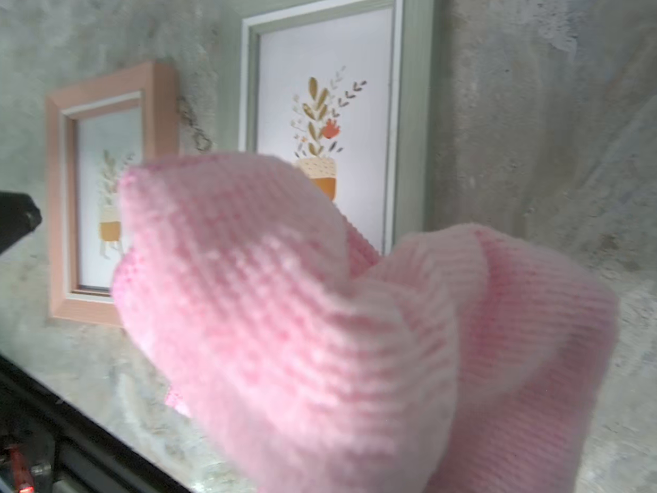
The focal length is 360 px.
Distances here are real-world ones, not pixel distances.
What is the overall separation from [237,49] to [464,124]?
0.516 feet

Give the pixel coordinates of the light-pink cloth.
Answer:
[347,339]

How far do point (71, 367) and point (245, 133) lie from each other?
284 mm

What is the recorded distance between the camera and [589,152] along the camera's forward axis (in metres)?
0.167

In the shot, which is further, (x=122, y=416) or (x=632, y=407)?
(x=122, y=416)

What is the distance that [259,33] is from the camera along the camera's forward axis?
0.234 meters

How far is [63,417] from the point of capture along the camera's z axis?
36.2 centimetres

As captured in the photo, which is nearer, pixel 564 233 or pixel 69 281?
pixel 564 233

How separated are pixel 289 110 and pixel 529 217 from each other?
151mm

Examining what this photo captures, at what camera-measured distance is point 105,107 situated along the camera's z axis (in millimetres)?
291

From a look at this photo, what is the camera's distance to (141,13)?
27.4 centimetres

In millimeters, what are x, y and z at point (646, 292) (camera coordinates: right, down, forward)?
(148, 20, 162)

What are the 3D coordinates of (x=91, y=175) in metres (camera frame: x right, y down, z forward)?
(-0.200, -0.056, 0.305)

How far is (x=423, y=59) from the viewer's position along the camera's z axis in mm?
193

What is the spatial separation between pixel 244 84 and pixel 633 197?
0.745 feet

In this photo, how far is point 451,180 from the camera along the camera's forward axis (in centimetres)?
19.2

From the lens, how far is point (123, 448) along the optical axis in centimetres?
32.6

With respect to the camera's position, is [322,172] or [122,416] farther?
[122,416]
